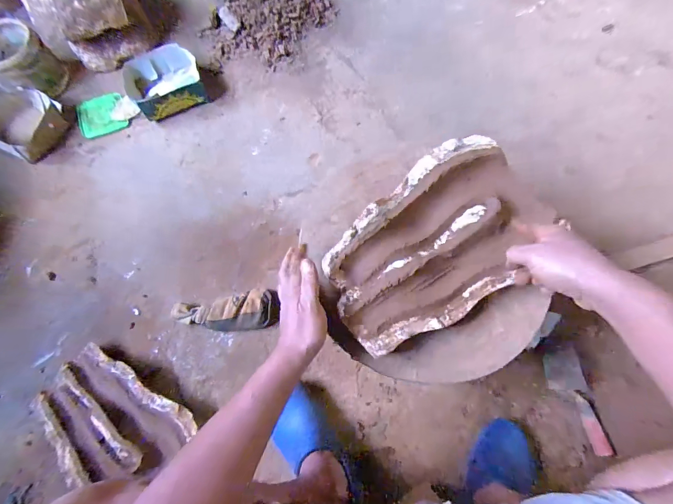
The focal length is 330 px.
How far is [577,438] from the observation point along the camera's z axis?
688 mm

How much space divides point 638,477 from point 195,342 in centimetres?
78.1

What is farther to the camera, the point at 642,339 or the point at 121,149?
the point at 121,149

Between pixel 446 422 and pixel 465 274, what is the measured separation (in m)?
0.41

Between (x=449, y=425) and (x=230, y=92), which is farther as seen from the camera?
(x=230, y=92)

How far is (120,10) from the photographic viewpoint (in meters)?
0.93

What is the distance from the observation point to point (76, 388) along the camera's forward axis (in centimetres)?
68.9

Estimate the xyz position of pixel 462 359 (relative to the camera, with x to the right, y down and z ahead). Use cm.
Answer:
(18.1, 15.5, 47.1)

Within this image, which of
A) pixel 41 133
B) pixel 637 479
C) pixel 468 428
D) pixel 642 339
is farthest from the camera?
pixel 41 133

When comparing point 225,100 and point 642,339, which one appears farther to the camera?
point 225,100

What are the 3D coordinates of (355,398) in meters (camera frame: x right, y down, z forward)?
(0.042, 0.335, 0.752)

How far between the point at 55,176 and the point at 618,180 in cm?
164.8

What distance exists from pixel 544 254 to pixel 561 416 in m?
0.53

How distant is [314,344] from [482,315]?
0.870ft

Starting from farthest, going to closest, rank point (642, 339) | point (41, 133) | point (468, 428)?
1. point (41, 133)
2. point (468, 428)
3. point (642, 339)

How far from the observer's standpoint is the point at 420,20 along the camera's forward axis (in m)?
1.29

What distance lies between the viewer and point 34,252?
80.6 centimetres

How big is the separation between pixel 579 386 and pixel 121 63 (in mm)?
1487

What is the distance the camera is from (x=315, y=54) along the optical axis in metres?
1.06

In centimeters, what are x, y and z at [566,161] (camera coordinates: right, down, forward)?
(80.0, -31.4, 114.4)

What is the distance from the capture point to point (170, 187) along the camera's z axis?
0.96 meters

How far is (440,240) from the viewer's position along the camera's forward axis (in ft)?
1.62

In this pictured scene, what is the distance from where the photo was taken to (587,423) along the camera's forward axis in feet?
2.26
